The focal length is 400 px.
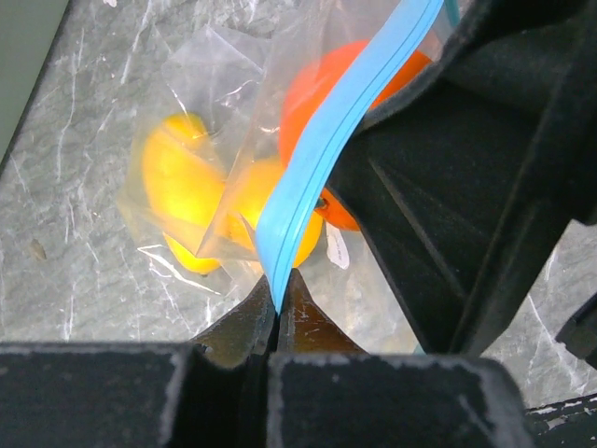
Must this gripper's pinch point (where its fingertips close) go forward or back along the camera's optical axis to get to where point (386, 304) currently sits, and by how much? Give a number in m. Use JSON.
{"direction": "forward", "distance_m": 0.189}

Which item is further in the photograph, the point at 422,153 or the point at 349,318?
the point at 349,318

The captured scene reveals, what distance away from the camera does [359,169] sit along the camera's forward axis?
0.12m

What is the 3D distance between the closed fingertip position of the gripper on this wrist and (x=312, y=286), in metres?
0.20

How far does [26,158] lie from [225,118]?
0.19 metres

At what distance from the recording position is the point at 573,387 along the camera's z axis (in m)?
0.33

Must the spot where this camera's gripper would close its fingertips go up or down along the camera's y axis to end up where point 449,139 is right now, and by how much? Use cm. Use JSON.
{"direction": "up", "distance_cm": 3.6}

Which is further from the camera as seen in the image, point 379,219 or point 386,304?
point 386,304

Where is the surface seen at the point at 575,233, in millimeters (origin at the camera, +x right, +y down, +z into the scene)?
(222, 8, 318)

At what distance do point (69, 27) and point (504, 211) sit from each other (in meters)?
0.40

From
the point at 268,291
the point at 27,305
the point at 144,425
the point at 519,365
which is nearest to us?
the point at 144,425

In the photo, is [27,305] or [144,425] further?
[27,305]

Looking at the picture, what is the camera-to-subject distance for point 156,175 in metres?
0.33

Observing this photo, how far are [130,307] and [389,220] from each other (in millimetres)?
316

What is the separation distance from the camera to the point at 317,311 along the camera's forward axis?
0.325 ft

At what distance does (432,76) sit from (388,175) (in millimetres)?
30

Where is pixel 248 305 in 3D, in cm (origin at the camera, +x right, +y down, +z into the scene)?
(-1.3, 2.1, 10.3)

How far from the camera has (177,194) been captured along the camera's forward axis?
12.59 inches

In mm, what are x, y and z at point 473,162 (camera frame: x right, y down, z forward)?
(35, -12, 79)

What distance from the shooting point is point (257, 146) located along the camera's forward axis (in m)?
0.33

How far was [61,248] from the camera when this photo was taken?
1.194 ft

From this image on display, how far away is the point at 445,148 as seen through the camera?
0.277 feet

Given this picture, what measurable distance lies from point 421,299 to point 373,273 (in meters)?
0.24

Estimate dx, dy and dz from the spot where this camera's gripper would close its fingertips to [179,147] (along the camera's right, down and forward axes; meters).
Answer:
(-0.092, -0.081, 0.178)

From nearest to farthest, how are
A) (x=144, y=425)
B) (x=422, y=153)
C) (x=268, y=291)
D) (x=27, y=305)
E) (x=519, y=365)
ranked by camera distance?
(x=144, y=425) < (x=422, y=153) < (x=268, y=291) < (x=519, y=365) < (x=27, y=305)

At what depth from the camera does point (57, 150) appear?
356mm

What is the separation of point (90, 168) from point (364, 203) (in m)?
0.31
